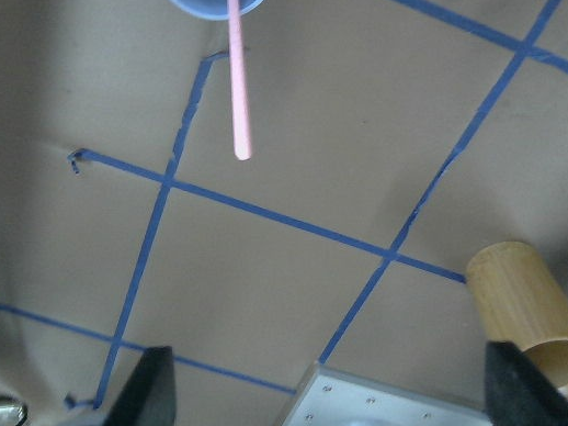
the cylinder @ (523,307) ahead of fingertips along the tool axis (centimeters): 28
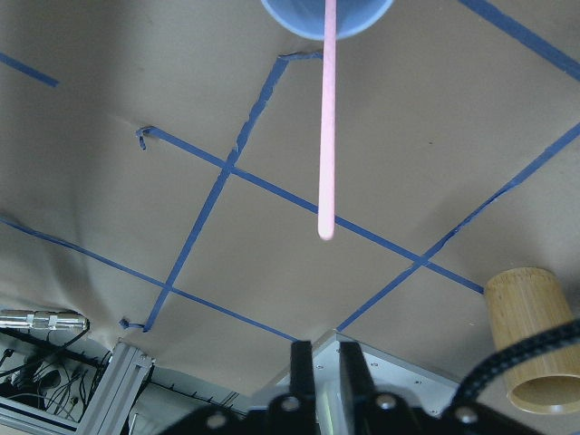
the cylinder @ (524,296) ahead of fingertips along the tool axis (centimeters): 28
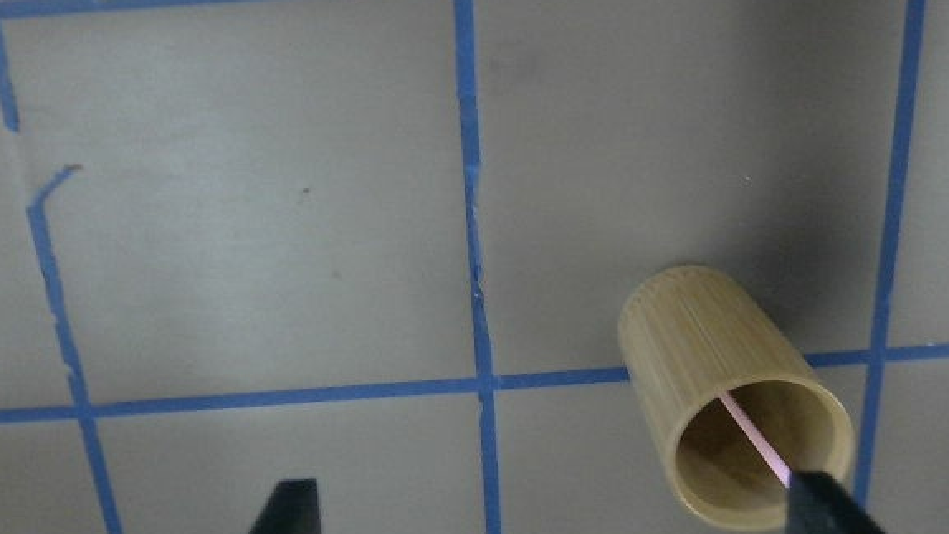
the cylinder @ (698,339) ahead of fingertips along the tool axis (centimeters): 22
